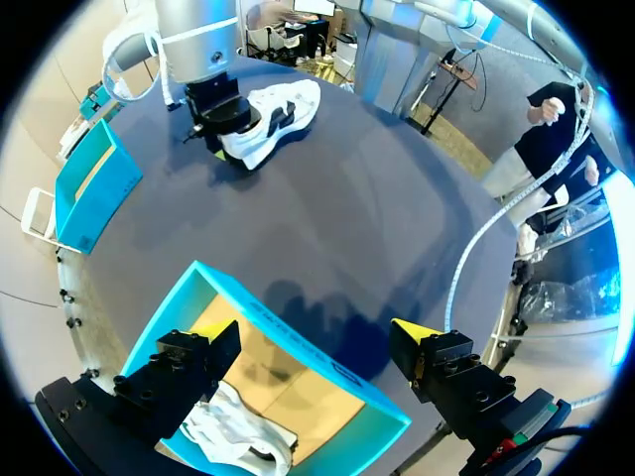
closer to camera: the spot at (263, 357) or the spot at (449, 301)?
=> The spot at (263, 357)
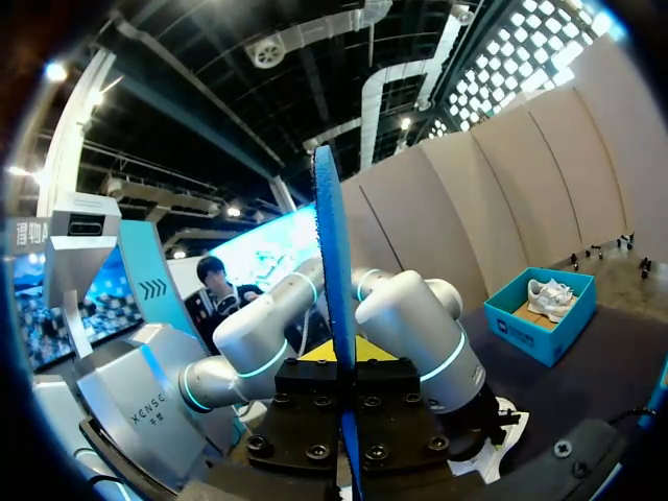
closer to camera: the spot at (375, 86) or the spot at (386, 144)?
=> The spot at (375, 86)
